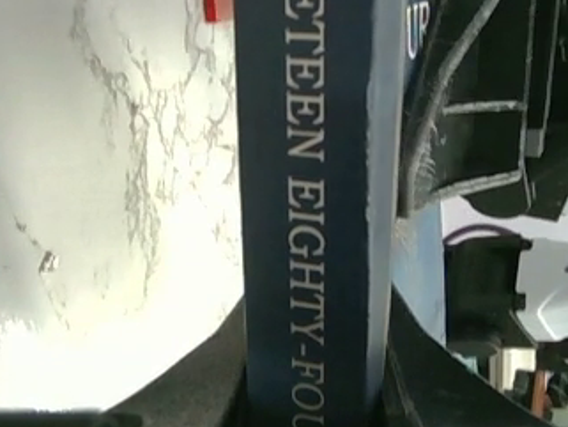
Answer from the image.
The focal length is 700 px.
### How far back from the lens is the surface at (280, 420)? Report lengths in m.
0.084m.

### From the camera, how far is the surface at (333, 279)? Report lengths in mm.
77mm.

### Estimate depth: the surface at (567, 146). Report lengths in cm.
31.7cm.

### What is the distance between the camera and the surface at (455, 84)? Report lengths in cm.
19.5cm.

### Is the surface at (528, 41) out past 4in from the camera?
Yep.

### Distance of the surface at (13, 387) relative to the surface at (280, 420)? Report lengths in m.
0.196m.

